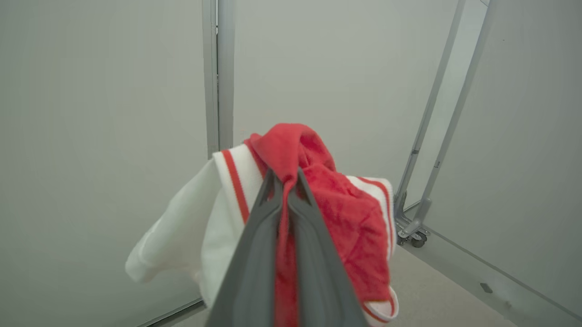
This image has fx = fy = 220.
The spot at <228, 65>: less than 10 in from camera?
nope

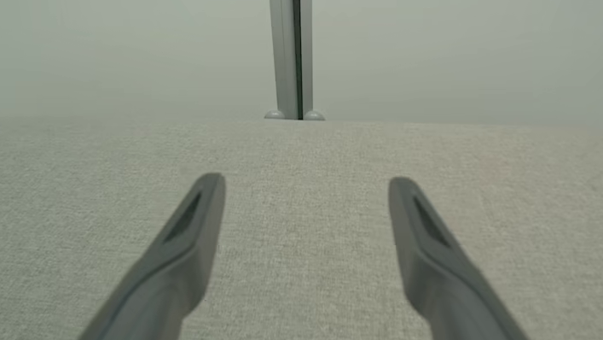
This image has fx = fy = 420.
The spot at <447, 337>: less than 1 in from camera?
nope

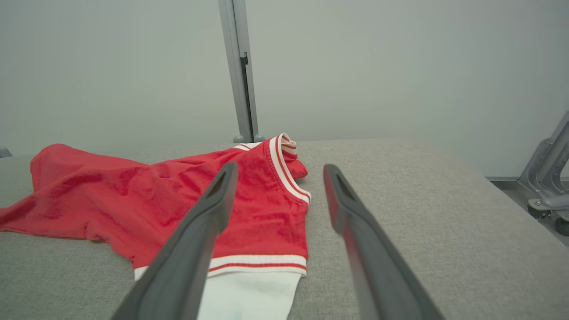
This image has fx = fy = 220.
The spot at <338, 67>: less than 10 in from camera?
nope

